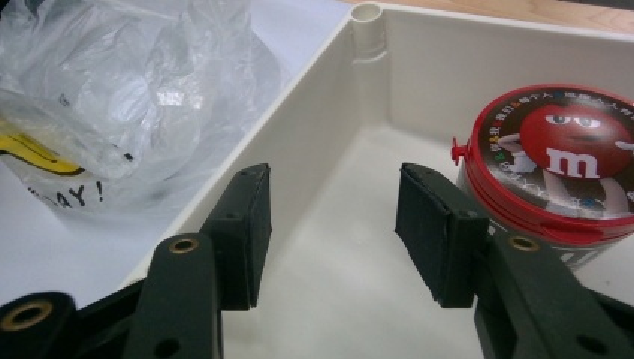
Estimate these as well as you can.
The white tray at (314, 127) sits 7.2 in from the camera.
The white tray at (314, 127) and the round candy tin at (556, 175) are 4.5 in apart.
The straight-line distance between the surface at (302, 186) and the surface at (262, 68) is 6.1 in.
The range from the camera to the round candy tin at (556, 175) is 4.3 in.
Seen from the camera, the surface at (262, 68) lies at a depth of 11.8 in.
